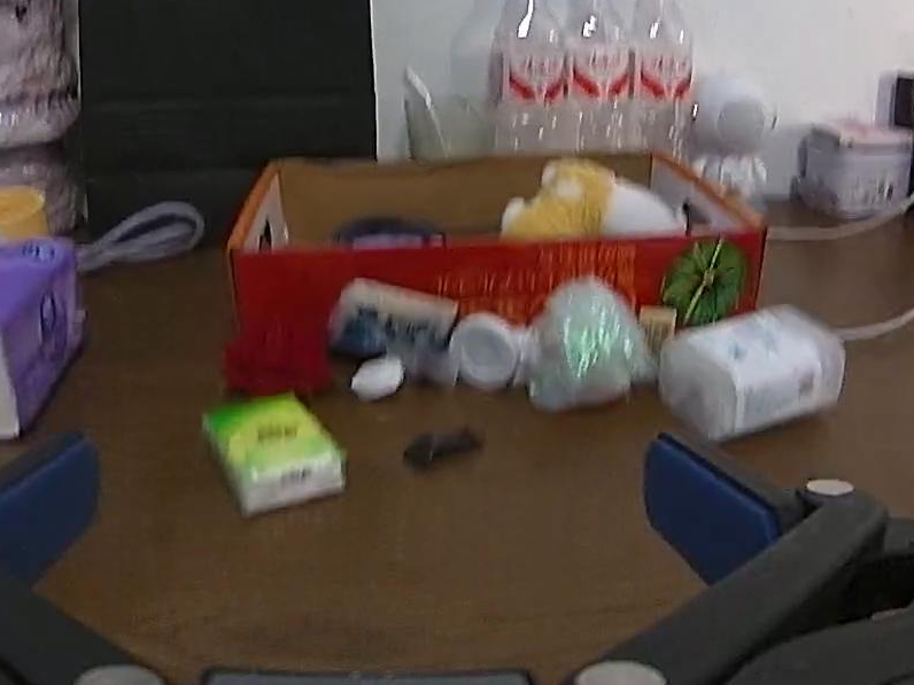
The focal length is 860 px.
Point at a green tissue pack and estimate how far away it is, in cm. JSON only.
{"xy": [275, 450], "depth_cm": 38.5}
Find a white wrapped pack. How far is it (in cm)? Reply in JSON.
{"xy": [751, 372], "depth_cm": 40.4}
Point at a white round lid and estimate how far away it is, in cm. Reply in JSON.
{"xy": [483, 349], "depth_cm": 47.6}
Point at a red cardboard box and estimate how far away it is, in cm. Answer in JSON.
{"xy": [494, 267], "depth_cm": 49.8}
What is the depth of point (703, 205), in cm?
60.8
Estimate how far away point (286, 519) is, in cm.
36.8
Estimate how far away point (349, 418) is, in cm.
45.6
